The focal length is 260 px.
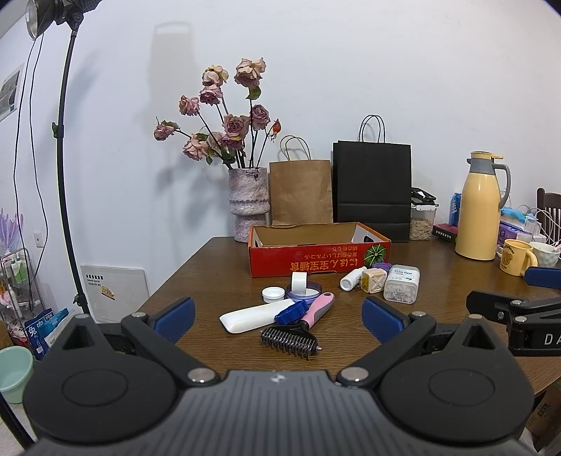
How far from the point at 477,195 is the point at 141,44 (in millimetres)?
1388

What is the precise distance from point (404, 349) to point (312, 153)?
34.95 inches

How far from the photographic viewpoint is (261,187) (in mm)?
823

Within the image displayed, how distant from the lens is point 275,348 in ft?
1.109

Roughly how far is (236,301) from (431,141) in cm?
90.6

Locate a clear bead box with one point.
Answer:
[401, 288]

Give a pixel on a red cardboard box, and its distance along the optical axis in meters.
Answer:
(317, 265), 0.581 meters

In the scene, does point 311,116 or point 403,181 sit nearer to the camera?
point 403,181

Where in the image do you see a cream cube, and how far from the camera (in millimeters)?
(373,279), 478 millimeters

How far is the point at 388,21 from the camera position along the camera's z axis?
0.730 metres

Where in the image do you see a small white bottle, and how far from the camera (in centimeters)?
[350, 279], 49.8 centimeters

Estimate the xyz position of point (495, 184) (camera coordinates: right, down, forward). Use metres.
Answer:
(0.628, -0.144, 0.557)

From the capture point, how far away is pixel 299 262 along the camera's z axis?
575 mm

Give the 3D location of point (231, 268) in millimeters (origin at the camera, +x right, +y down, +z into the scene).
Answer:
(-117, 86, 637)

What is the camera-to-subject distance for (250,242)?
59.7 cm

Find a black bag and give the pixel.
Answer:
(372, 189)

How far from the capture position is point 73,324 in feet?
0.233

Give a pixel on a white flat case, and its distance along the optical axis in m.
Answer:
(247,317), 0.385 m

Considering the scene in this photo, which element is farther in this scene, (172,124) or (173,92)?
(173,92)

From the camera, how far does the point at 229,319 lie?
0.379 metres

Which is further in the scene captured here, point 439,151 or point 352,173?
point 439,151

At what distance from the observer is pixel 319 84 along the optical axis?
2.719ft

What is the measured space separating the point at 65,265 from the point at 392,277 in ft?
4.953
